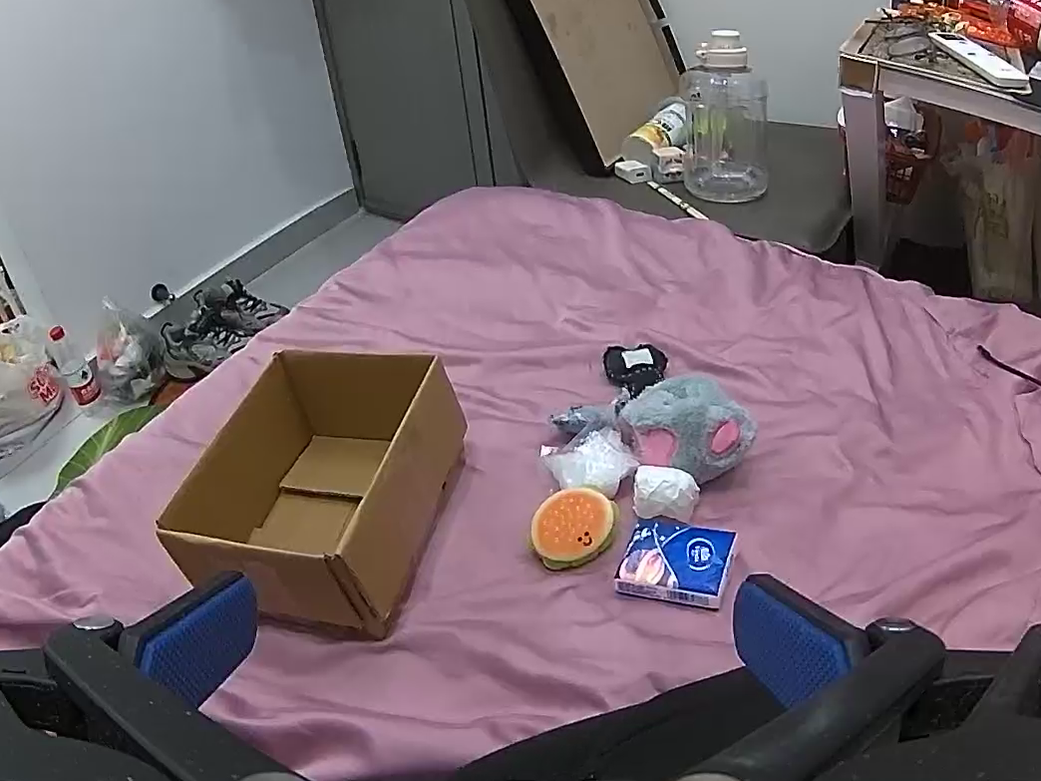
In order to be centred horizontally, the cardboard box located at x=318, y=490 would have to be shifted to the right.
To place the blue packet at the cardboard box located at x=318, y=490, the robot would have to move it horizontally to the left in the image.
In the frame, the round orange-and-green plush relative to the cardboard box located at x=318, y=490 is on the right.
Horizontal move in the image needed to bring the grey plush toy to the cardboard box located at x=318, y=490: left.
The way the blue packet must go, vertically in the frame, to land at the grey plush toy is up.
